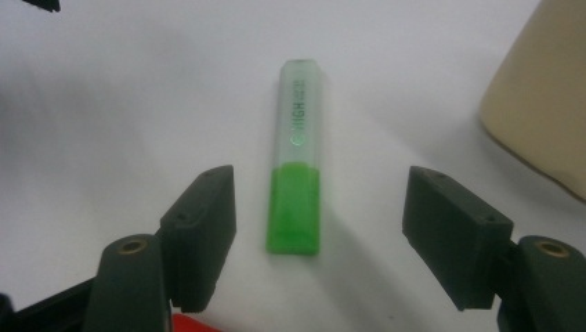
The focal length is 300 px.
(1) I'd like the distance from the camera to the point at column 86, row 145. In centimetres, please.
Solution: 18.3 centimeters
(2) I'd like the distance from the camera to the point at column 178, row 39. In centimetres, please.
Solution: 23.2 centimeters
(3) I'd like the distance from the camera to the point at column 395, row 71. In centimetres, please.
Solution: 19.7 centimeters
